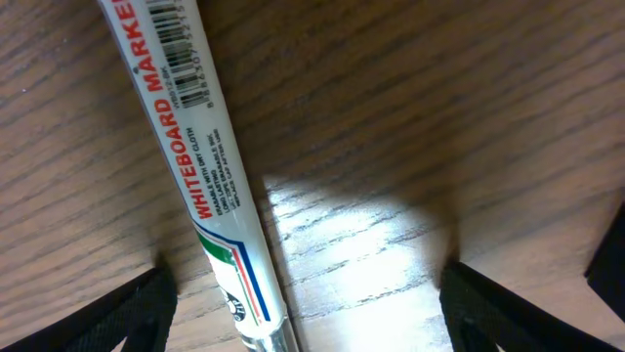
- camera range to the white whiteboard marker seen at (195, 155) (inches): 2.5
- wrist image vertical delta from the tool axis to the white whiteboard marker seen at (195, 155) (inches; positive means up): 1.9
